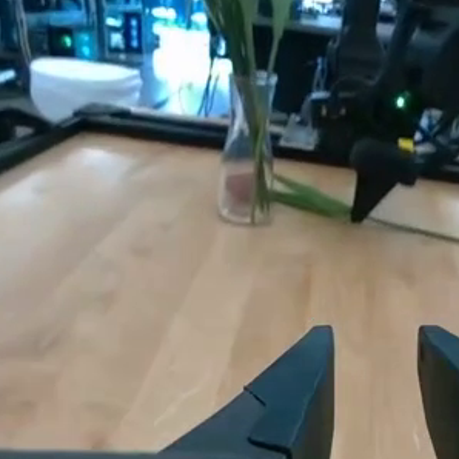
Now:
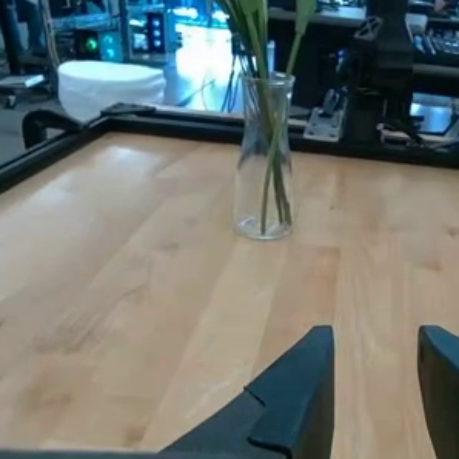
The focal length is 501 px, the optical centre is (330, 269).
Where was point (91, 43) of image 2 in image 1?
[66, 41]
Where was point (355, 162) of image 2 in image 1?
[330, 170]
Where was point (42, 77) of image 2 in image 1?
[13, 73]
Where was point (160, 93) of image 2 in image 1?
[136, 94]
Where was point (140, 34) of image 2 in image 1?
[117, 34]
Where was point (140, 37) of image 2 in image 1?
[117, 37]
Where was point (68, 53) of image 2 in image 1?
[41, 49]
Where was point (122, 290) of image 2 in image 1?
[91, 294]
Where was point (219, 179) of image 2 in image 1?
[194, 184]
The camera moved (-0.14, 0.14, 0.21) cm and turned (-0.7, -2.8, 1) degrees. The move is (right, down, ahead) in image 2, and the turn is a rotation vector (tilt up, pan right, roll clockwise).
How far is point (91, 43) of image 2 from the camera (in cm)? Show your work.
Match in image 1: (66, 41)
Lens distortion: small
Corrected for the turn = (66, 41) rotated by (0.7, 2.8, -1) degrees = (91, 44)
Disparity in y = 44 - 43 = 1 px, too small to triangulate
Estimated depth ≈ 457.5 cm
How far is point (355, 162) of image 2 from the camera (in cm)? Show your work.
Match in image 1: (330, 170)
Lens distortion: small
Corrected for the turn = (330, 170) rotated by (0.7, 2.8, -1) degrees = (353, 163)
Disparity in x = 353 - 355 = -2 px, too small to triangulate
Estimated depth ≈ 69.6 cm
